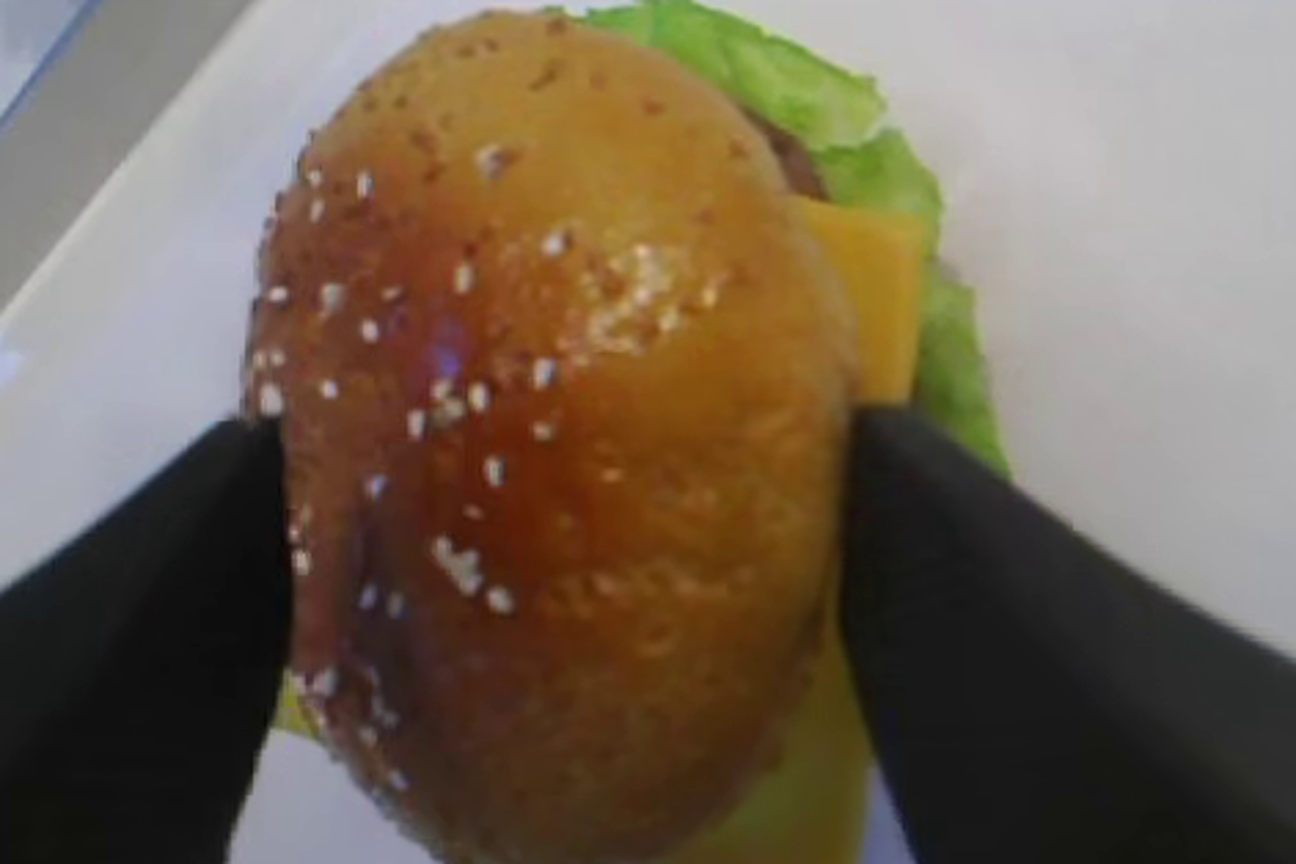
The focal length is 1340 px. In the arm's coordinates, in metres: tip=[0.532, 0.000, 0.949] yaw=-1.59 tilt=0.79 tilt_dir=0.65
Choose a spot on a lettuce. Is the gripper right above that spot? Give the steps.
Lettuce: pixel (837, 122)
Going straight down, the gripper lands at: (558, 559)
Offset right in the image ~ 0.010 m
Offset up in the image ~ 0.054 m
Image right, in the arm's axes = (cos(yaw), sin(yaw)) = (cos(-1.59), sin(-1.59)) = (-0.019, -1.000)
Image up, in the arm's axes = (-sin(yaw), cos(yaw)) = (1.000, -0.019)
Move = offset right * image right + offset up * image up = 0.010 * (-0.019, -1.000) + 0.054 * (1.000, -0.019) = (0.054, -0.011) m
Goal = tip + move = (0.532, 0.000) + (0.054, -0.011) = (0.586, -0.011) m
Distance to move = sqrt(0.054**2 + (-0.011)**2) = 0.055 m
Lined up (within 0.02 m)? 0.055 >= 0.02, so no
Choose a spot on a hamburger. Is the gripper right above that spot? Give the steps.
Hamburger: pixel (554, 449)
Going straight down, the gripper lands at: (558, 559)
Offset right in the image ~ 0.008 m
Offset up in the image ~ 0.009 m
Image right, in the arm's axes = (cos(yaw), sin(yaw)) = (cos(-1.59), sin(-1.59)) = (-0.019, -1.000)
Image up, in the arm's axes = (-sin(yaw), cos(yaw)) = (1.000, -0.019)
Move = offset right * image right + offset up * image up = 0.008 * (-0.019, -1.000) + 0.009 * (1.000, -0.019) = (0.009, -0.008) m
Goal = tip + move = (0.532, 0.000) + (0.009, -0.008) = (0.541, -0.008) m
Distance to move = sqrt(0.009**2 + (-0.008)**2) = 0.012 m
Lined up (within 0.02 m)? 0.012 < 0.02, so yes
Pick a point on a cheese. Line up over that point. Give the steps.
Cheese: pixel (810, 807)
Going straight down, the gripper lands at: (558, 559)
Offset right in the image ~ 0.006 m
Offset up in the image ~ -0.026 m
Image right, in the arm's axes = (cos(yaw), sin(yaw)) = (cos(-1.59), sin(-1.59)) = (-0.019, -1.000)
Image up, in the arm's axes = (-sin(yaw), cos(yaw)) = (1.000, -0.019)
Move = offset right * image right + offset up * image up = 0.006 * (-0.019, -1.000) + (-0.026) * (1.000, -0.019) = (-0.026, -0.006) m
Goal = tip + move = (0.532, 0.000) + (-0.026, -0.006) = (0.506, -0.006) m
Distance to move = sqrt((-0.026)**2 + (-0.006)**2) = 0.027 m
Lined up before moving (within 0.02 m)? 0.027 >= 0.02, so no
